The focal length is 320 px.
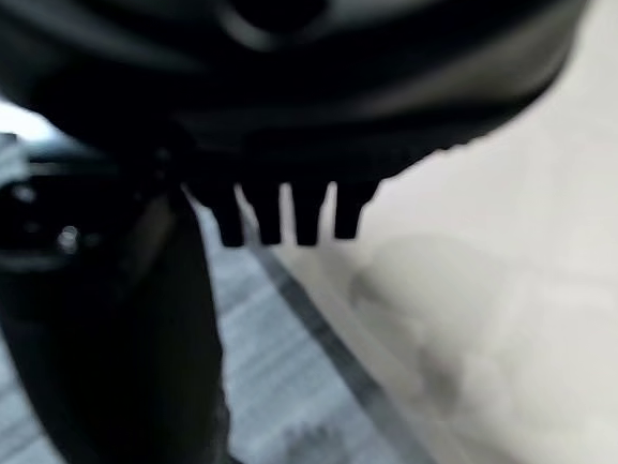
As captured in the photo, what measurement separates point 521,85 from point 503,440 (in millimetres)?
225

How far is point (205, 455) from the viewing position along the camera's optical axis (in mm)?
111

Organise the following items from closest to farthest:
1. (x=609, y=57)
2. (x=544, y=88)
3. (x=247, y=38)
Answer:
(x=247, y=38), (x=544, y=88), (x=609, y=57)

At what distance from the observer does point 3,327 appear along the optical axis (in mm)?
68

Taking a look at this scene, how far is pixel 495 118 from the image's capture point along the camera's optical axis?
0.221ft

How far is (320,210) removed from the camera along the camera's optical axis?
4.26 inches

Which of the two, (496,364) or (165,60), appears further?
(496,364)

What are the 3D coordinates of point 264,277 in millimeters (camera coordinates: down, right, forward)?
(91, -91, 649)

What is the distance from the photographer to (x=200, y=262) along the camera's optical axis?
0.311ft

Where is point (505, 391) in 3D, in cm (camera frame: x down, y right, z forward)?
(9.9, 12.1, 19.9)

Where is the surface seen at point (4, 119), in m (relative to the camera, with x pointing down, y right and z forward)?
(-0.024, -0.064, 0.068)

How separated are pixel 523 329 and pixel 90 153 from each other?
0.226 m

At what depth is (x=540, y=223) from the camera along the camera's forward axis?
0.701 ft

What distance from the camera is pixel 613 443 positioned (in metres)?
0.166

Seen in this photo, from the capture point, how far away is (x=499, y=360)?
0.200 metres

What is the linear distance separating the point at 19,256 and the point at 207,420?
0.081 metres

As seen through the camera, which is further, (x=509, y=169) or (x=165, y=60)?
(x=509, y=169)

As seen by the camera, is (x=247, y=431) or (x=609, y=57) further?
(x=247, y=431)

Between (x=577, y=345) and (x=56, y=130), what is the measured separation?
0.251m

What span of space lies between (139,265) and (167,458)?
6.7 cm

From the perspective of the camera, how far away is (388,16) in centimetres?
4.9

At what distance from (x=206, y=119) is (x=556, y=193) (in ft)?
0.812

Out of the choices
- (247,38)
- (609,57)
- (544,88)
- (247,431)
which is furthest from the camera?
(247,431)
